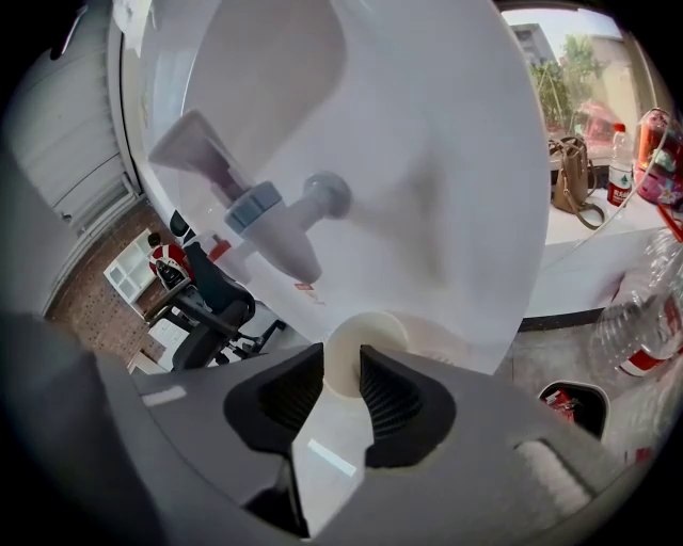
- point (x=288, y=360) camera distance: 8 centimetres
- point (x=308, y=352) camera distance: 9 centimetres
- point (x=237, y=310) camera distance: 71 centimetres
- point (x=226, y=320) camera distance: 64 centimetres
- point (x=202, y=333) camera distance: 55 centimetres
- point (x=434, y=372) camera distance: 6 centimetres
